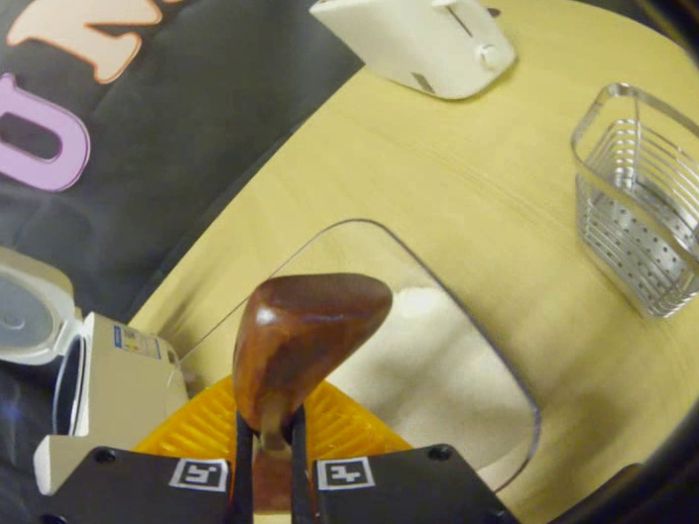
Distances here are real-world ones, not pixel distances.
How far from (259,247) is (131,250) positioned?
436 millimetres

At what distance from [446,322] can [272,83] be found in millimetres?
571

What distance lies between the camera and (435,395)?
207 mm

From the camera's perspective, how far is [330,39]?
484mm

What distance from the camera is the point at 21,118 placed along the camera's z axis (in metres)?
0.302

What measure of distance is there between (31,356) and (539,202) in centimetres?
71.0

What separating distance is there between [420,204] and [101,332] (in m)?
0.368

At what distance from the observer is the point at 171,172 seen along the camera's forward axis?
0.564m

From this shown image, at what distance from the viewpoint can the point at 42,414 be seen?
475 mm

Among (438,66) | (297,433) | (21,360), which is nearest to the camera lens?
(297,433)

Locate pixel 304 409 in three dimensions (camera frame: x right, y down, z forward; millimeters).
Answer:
(-13, 63, 107)

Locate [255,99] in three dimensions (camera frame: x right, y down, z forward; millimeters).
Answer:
(-169, -364, 531)

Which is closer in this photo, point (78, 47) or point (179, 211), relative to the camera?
point (78, 47)

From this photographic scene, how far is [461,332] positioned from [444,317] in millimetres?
20

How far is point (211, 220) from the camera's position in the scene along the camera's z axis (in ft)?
2.253

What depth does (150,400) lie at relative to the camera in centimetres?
24.5

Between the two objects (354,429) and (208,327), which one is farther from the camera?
(208,327)

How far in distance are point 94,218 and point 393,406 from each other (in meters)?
0.711

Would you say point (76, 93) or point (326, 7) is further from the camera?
point (76, 93)

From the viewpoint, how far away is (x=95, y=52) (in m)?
0.311

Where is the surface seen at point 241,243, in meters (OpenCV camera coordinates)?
(-0.162, -0.032, 0.459)

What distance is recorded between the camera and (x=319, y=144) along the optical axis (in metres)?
0.450

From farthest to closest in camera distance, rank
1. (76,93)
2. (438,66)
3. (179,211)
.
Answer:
(179,211) > (76,93) > (438,66)
